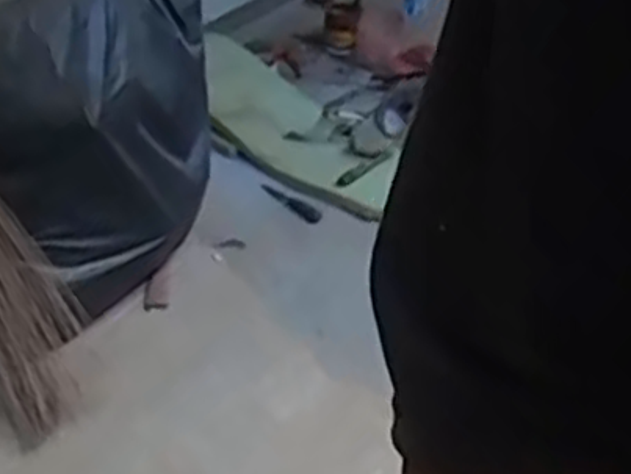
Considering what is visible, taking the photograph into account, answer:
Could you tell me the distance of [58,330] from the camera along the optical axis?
174.0 cm

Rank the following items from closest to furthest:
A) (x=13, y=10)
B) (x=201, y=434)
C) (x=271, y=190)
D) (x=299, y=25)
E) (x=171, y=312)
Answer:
(x=13, y=10)
(x=201, y=434)
(x=171, y=312)
(x=271, y=190)
(x=299, y=25)

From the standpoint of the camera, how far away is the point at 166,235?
5.937 ft

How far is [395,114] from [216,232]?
53.5 cm

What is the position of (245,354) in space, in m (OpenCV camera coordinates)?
(-0.123, 0.205, 1.796)

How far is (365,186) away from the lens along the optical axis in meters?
2.15

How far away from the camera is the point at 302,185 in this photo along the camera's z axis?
2184 millimetres

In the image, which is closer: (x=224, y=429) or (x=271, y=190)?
(x=224, y=429)

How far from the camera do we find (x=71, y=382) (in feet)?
5.61

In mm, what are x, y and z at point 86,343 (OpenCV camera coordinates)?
(-394, 183, 1773)

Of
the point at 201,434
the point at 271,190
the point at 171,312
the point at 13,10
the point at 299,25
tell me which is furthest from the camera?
the point at 299,25

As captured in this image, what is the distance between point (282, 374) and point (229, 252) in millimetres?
313

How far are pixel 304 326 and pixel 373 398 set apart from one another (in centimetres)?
18.7

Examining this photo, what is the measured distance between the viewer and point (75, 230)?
66.00 inches

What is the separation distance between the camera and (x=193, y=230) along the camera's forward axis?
6.421 feet

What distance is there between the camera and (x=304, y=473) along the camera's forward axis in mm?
1636

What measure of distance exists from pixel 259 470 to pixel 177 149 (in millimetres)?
536

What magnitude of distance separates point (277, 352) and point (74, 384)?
1.146 feet

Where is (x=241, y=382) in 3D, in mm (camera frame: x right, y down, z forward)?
(-125, 247, 1754)

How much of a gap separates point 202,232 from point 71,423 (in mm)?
478

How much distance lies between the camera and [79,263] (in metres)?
1.70

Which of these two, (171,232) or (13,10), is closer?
(13,10)

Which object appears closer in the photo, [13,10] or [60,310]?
[13,10]
